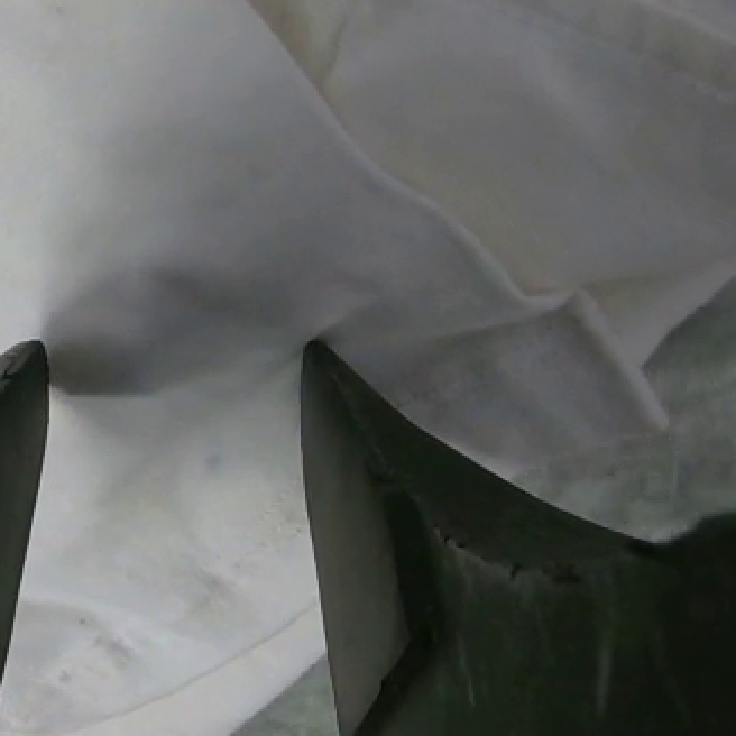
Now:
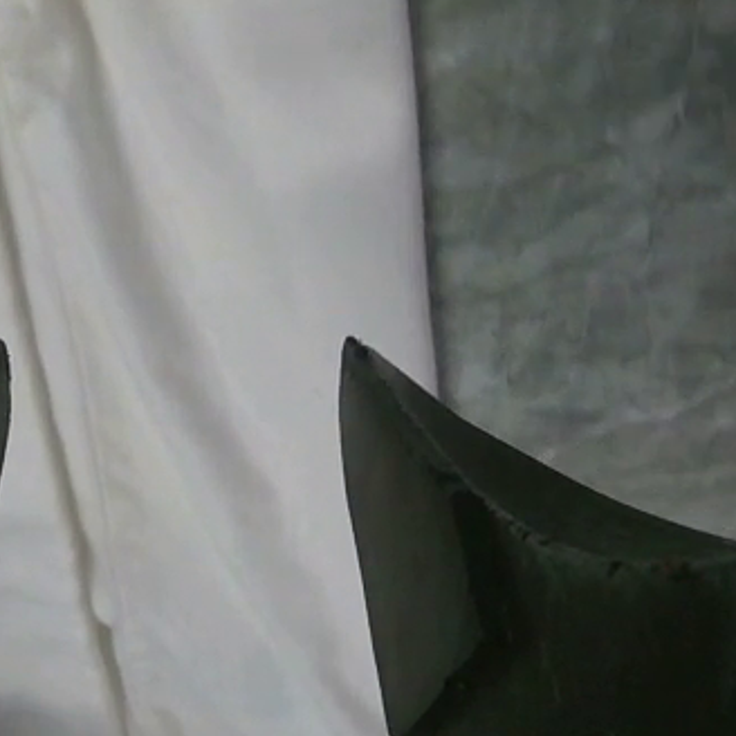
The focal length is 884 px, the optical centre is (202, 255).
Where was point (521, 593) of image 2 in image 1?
on the gripper
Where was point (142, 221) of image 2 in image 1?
hidden
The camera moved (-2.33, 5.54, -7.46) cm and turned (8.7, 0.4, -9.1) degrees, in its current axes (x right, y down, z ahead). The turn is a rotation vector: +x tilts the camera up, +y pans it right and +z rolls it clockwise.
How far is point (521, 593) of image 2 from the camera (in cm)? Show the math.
In image 1: it moves with the camera, so can't triangulate
Depth ≈ 6.2 cm
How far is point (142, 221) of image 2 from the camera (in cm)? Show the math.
In image 1: hidden, so can't triangulate
Depth ≈ 24.3 cm
